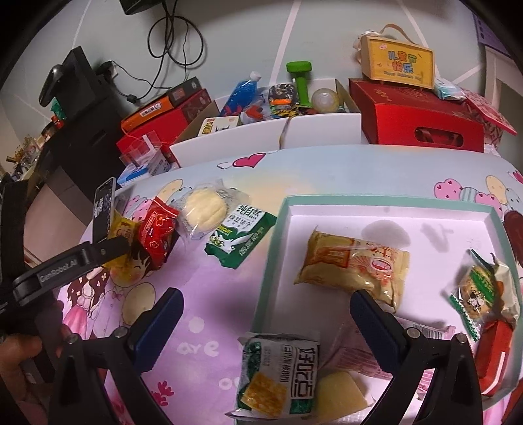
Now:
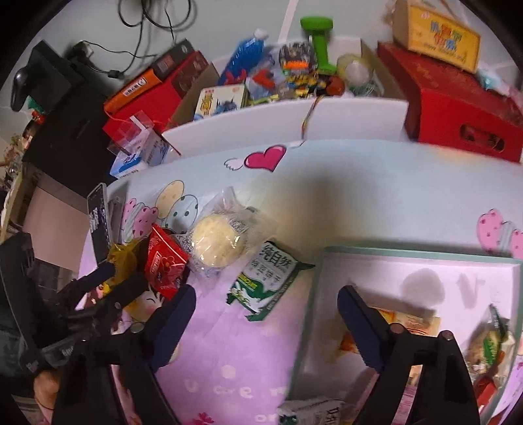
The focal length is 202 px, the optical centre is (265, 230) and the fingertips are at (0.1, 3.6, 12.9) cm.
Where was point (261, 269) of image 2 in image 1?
[237, 220]
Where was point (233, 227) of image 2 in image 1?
[217, 193]
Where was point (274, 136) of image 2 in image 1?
[257, 147]
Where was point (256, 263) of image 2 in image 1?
[232, 217]
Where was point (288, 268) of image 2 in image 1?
[258, 216]
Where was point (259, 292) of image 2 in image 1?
[233, 235]
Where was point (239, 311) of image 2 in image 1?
[215, 264]
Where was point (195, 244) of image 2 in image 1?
[186, 205]
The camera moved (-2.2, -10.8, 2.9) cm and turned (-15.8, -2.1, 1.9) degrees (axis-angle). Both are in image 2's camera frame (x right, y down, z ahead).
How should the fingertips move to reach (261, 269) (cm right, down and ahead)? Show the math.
In image 1: (237, 220)
Lens distortion: small
With the camera's turn undone = (237, 220) rotated by (15.8, 2.1, -1.9) degrees = (242, 163)
Disparity in y = 163 − 269 = -106 px
Pixels from centre = 163 − 230 = -67 px
Depth = (focal length × move down − pixels from centre × move ahead) ÷ disparity = (202 × (-10.8) − (-67) × 2.9) ÷ (-106) = (-2181.6 − (-194.3)) ÷ (-106) = -1987.3 ÷ (-106) = 18.7 cm
Right of the camera = (x − centre x) × depth ÷ focal length = (261 − 265) × 18.7 ÷ 202 = -0.4 cm
Down from the camera = (y − centre y) × depth ÷ focal length = (269 − 230) × 18.7 ÷ 202 = 3.6 cm
Offset = (right, down, depth) − fingertips = (-0.4, 3.6, 18.7) − (0.1, 3.6, 12.9) = (-0.5, 0.0, 5.8) cm
Is that point where the fingertips would close? no
